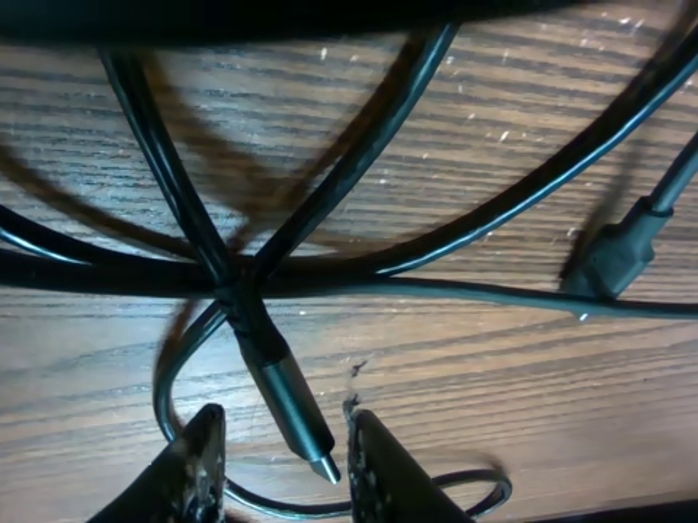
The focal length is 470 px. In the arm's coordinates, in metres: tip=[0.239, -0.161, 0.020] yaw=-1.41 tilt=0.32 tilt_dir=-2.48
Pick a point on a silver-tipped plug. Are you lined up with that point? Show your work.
Silver-tipped plug: at (294, 407)
Going straight down, the gripper lands at: (279, 377)
Gap right in the picture ~ 0.003 m
Gap up in the picture ~ -0.007 m
Picture right, in the arm's axes = (cos(yaw), sin(yaw)) = (cos(-1.41), sin(-1.41)) = (0.160, -0.987)
Picture up, in the arm's axes = (-sin(yaw), cos(yaw)) = (0.987, 0.160)
Move = gap right * picture right + gap up * picture up = 0.003 * (0.160, -0.987) + (-0.007) * (0.987, 0.160) = (-0.006, -0.004) m
Target = tip + move = (0.239, -0.161) + (-0.006, -0.004) = (0.233, -0.165) m
Distance to move = sqrt((-0.006)**2 + (-0.004)**2) = 0.007 m
Lined up (within 0.02 m)? 0.007 < 0.02, so yes
